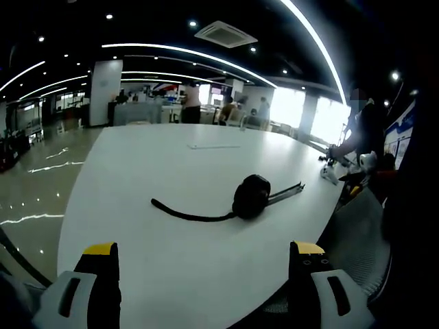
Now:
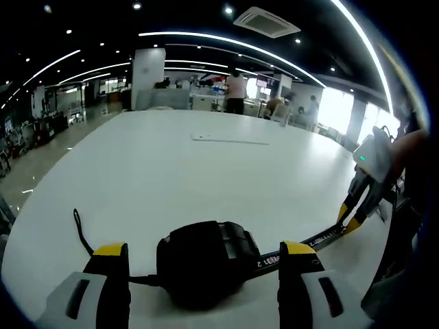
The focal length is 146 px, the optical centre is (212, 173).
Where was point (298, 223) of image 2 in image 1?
[275, 186]
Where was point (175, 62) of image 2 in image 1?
[130, 73]
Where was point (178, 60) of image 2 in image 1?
[133, 71]
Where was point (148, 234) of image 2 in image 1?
[211, 200]
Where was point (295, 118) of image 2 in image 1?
[248, 120]
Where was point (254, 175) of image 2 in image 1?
[242, 166]
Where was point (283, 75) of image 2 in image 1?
[235, 80]
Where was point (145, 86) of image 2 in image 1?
[103, 99]
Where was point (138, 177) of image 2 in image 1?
[177, 174]
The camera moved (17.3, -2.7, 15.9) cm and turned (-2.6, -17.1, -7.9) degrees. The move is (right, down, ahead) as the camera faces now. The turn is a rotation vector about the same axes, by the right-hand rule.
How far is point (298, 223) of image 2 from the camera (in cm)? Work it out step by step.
Same point in image 1: (275, 186)
Lens distortion: too large to triangulate
Depth by eye ≈ 21.3 cm
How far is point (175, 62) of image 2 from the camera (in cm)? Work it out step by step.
Same point in image 1: (130, 73)
Lens distortion: too large to triangulate
Depth by eye ≈ 456.9 cm
